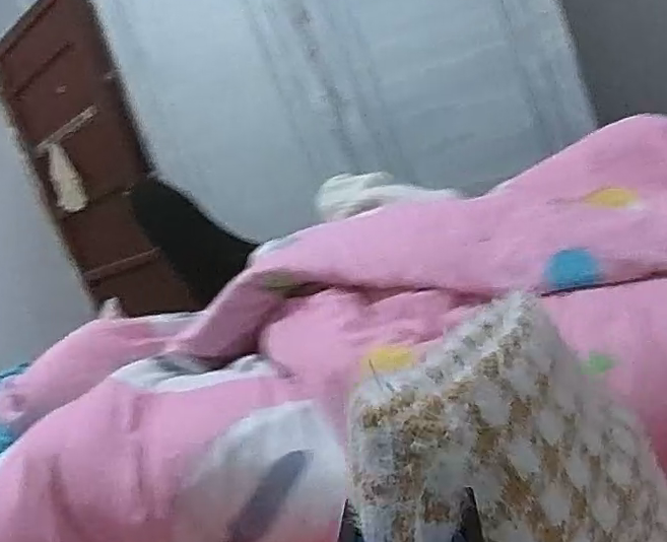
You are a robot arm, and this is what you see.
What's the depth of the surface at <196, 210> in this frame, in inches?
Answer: Maybe 61.9 in.
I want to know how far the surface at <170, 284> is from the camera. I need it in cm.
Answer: 273.1 cm or so.
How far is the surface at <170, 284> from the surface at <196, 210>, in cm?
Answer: About 123.7 cm.
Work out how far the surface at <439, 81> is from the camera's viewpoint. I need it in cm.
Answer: Estimated at 195.8 cm.
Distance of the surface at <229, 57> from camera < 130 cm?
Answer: Nope.
